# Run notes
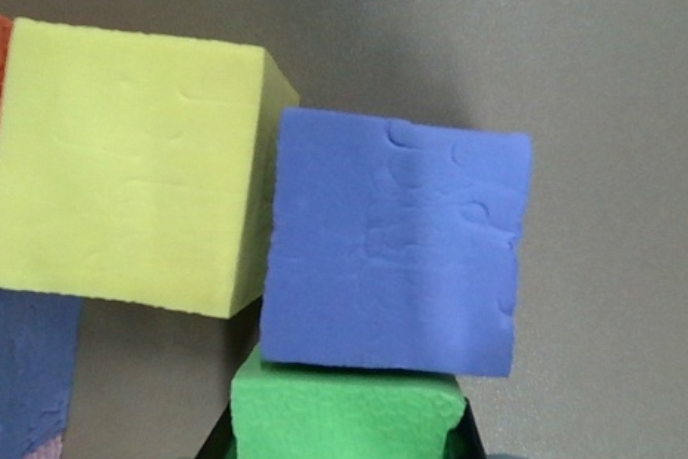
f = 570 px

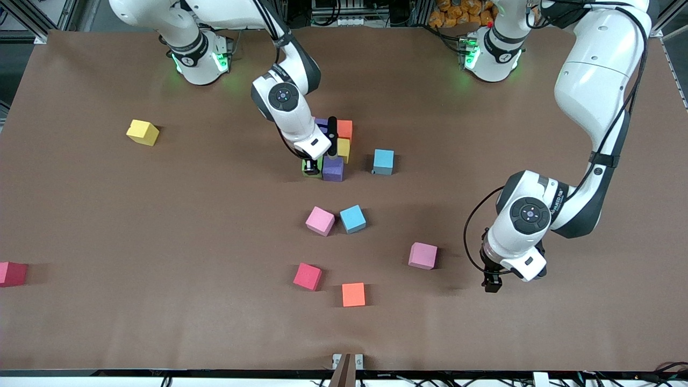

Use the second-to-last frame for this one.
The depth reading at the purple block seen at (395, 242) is one hundred thirty-two millimetres.
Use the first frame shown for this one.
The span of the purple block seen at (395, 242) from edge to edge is fifty-seven millimetres.
